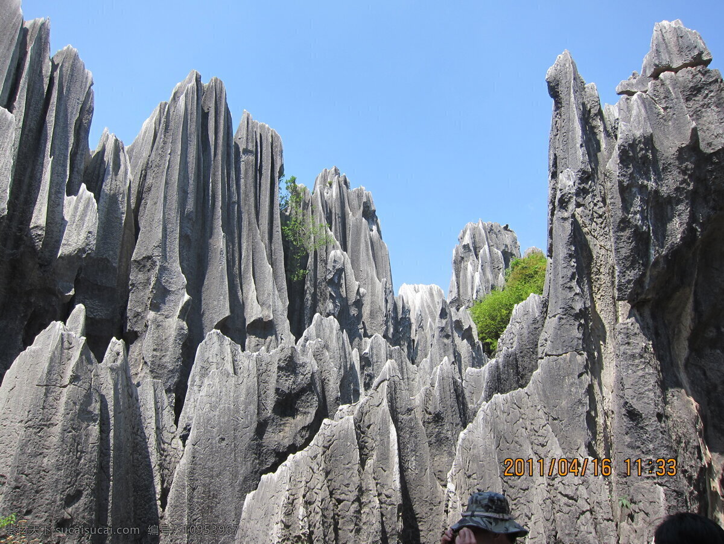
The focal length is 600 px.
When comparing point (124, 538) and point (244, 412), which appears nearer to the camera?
point (124, 538)

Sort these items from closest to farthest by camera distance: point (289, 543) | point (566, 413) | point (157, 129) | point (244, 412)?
point (289, 543)
point (566, 413)
point (244, 412)
point (157, 129)

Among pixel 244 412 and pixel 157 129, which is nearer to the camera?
pixel 244 412

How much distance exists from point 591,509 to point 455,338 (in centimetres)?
2172

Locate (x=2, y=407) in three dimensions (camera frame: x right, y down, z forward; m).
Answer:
(-3.99, 1.50, 6.69)

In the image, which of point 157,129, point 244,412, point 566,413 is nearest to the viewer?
point 566,413

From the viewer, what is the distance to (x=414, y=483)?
26.9 feet

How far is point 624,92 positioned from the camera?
25.1ft

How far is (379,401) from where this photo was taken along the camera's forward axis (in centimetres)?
799

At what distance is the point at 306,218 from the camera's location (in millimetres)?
27500

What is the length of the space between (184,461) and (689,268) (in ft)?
23.1

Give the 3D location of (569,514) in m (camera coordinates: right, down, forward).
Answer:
(2.20, 2.57, 6.39)

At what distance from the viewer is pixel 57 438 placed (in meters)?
6.62

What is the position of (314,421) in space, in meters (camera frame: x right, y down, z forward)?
(-0.74, 2.31, 9.28)

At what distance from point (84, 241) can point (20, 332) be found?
247cm

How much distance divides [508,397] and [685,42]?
488 centimetres

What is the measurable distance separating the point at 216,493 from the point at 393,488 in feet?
8.26

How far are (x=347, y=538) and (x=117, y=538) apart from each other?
2658mm

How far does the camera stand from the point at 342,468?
22.7ft

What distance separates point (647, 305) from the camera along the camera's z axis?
7258mm

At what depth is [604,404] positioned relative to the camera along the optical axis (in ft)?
24.8

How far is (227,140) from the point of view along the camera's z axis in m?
21.0
